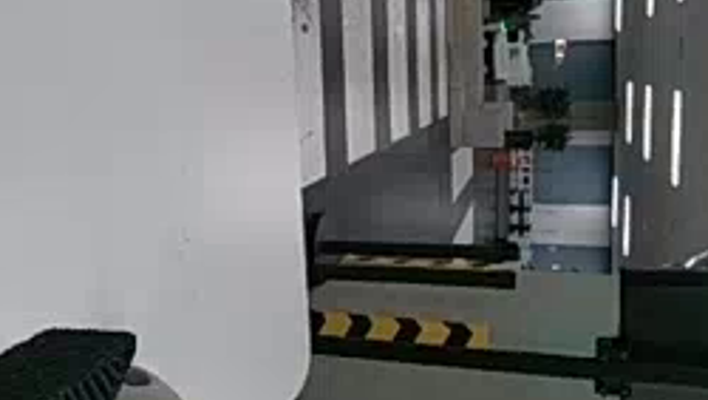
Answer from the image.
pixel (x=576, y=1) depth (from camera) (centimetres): 1287.9
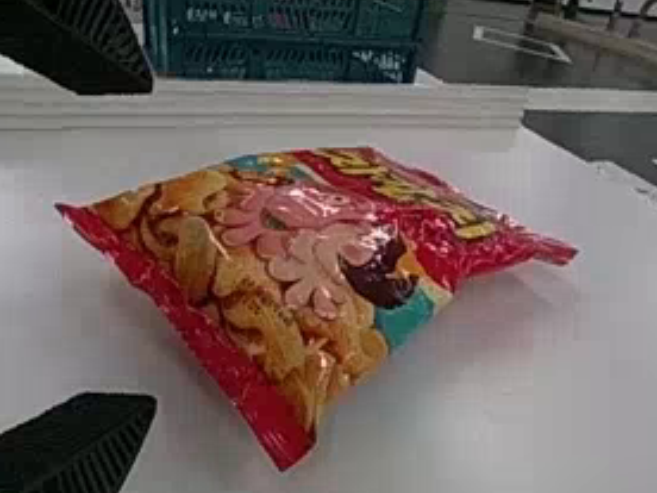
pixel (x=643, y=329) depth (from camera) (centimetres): 30.4
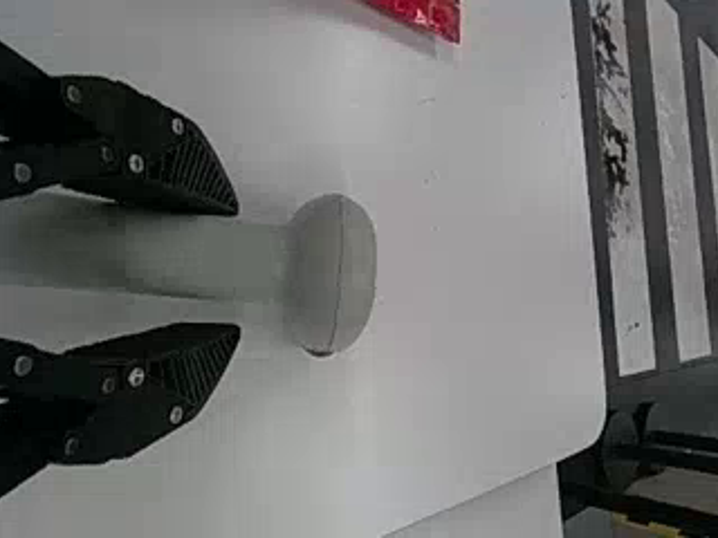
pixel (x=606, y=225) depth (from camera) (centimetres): 211.4
